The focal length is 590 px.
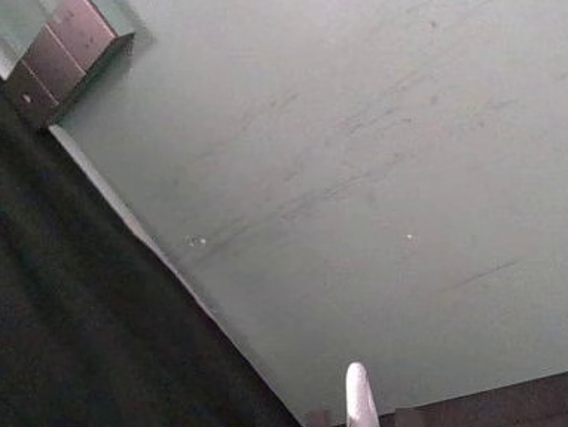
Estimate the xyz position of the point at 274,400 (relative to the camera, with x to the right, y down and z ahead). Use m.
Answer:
(-0.016, 0.325, 1.017)

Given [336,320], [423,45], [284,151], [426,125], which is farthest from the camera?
[336,320]

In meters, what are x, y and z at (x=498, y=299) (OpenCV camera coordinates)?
(0.282, 0.113, 0.750)

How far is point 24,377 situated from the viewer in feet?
2.99

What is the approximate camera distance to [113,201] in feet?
3.23

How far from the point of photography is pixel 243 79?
2.522ft

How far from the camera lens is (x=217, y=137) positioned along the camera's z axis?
83.2 cm

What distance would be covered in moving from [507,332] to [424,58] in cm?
38.3

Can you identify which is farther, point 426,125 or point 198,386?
point 198,386

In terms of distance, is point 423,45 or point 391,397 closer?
point 423,45

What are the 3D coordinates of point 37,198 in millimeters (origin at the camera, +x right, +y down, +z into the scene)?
(-383, -23, 940)

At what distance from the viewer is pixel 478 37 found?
61.1 cm

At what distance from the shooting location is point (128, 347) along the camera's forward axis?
0.97 meters

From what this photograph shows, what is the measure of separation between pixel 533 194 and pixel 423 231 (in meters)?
0.15

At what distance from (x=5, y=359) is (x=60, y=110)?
1.255ft

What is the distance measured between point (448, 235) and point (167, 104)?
431 millimetres

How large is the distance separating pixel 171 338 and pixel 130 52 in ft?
1.50

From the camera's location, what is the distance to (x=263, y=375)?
1031 millimetres

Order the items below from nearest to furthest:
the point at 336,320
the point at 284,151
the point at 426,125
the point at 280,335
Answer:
the point at 426,125, the point at 284,151, the point at 336,320, the point at 280,335

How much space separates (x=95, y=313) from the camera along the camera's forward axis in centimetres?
95.9

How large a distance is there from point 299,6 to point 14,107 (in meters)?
0.51

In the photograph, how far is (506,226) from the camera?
2.287ft

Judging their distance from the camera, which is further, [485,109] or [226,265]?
[226,265]
